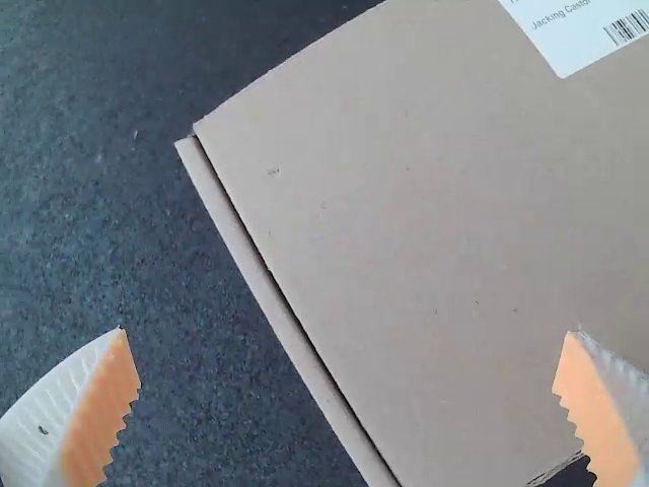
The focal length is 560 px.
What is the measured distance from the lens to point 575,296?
0.12 metres

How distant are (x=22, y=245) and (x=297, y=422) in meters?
0.19

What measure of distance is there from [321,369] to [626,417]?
0.07 meters

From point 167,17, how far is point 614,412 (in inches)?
11.07

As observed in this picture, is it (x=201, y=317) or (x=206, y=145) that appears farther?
(x=201, y=317)

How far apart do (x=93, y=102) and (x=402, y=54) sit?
0.21m

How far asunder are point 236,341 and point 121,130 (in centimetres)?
12.7

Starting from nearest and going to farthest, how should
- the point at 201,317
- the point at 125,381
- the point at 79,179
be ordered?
the point at 125,381 → the point at 201,317 → the point at 79,179

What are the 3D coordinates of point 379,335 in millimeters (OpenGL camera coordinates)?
(7, -19, -131)

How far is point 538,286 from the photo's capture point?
0.12 meters

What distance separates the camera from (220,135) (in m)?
0.15

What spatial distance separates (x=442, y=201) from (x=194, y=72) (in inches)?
7.03

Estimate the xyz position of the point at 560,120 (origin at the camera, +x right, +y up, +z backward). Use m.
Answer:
(0.052, 0.033, -0.126)

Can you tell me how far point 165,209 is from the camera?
0.25m

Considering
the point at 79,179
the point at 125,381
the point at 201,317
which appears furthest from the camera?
the point at 79,179

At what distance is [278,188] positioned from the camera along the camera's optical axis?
0.14 metres

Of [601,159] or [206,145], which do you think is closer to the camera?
[601,159]

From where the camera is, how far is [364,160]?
0.14 metres

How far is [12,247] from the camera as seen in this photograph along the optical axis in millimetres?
274

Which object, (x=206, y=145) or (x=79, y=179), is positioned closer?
(x=206, y=145)

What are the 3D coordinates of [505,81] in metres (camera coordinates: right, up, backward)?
(0.039, 0.043, -0.130)

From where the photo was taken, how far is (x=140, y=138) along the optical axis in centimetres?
25.9

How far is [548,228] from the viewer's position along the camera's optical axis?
12.5cm
